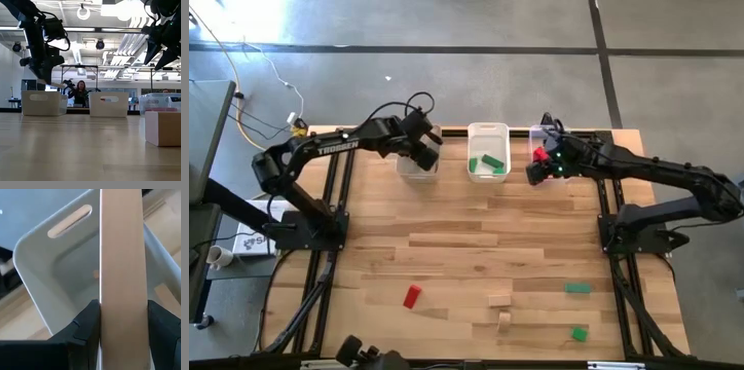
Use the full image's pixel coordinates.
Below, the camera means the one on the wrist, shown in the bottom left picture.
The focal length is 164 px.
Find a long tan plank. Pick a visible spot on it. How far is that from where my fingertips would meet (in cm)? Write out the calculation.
Where the fingertips would meet: pixel (123, 309), depth ≈ 11.0 cm
Long tan plank: pixel (121, 259), depth ≈ 9.9 cm
Forward = object depth − fingertip depth = 9.9 − 11.0 = -1.1 cm
Right of the fingertips ≈ -0.2 cm
Down from the fingertips ≈ -3.2 cm
Straight-line distance = √(forward² + right² + down²) = √((-1.1)² + (-0.2)² + (-3.2)²) = 3.4 cm
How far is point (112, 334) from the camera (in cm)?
9.0
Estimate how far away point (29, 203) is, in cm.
26.7
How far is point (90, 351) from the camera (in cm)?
7.1
